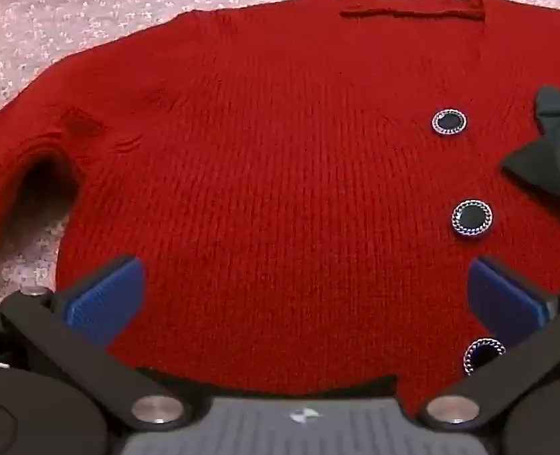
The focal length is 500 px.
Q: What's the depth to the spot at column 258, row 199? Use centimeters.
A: 26.1 cm
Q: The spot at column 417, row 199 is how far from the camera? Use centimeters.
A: 25.6 cm
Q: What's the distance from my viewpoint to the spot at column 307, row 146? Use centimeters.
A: 28.4 cm
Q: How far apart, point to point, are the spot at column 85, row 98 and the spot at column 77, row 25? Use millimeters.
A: 149 mm
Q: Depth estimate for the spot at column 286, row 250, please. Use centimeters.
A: 24.4 cm
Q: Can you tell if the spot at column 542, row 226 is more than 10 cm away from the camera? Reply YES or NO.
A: YES
